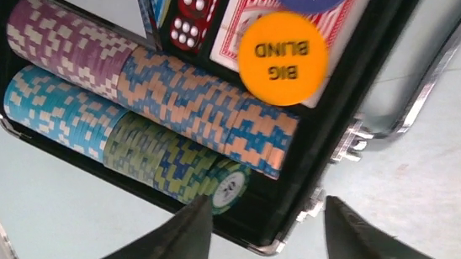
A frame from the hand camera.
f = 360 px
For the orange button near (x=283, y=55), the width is 5 cm.
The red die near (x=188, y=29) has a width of 2 cm.
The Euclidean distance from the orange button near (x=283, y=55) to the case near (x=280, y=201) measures 8 cm.
